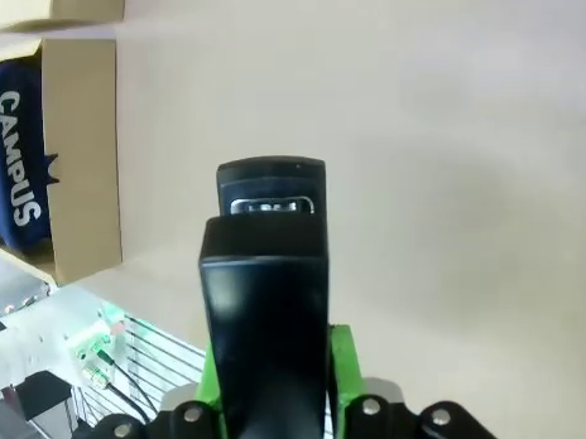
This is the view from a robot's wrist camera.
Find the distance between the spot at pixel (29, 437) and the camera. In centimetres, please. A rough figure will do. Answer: 305 centimetres
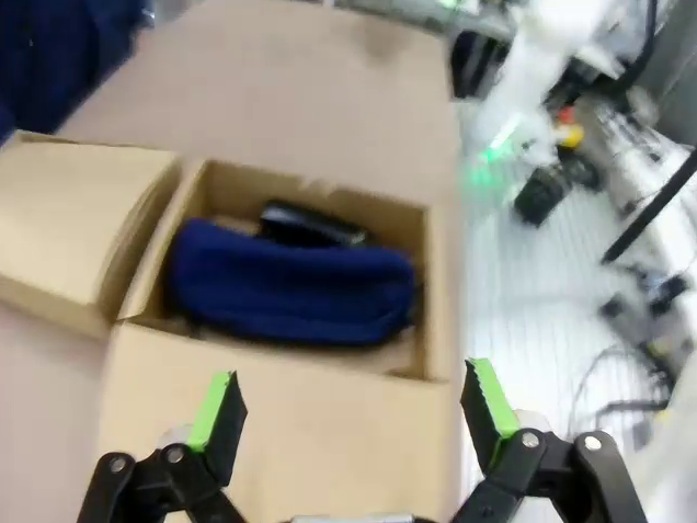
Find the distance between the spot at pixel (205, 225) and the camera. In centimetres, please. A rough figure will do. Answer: 31 centimetres
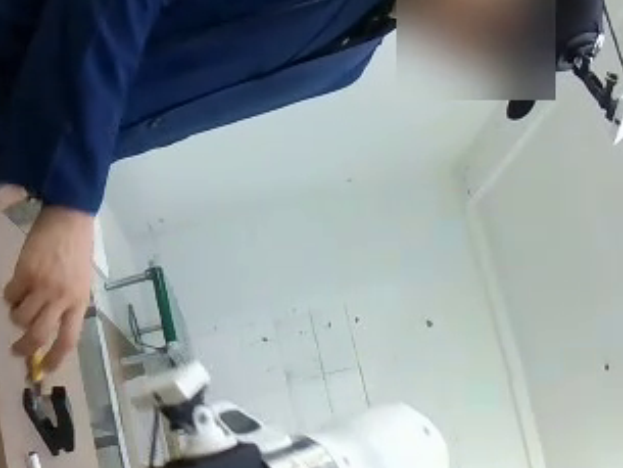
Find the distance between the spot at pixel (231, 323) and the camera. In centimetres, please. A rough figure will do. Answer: 367 centimetres
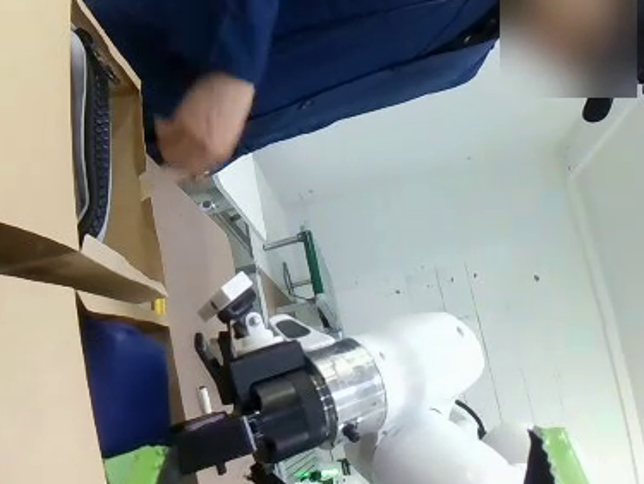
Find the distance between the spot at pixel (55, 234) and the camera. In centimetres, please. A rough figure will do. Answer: 38 centimetres
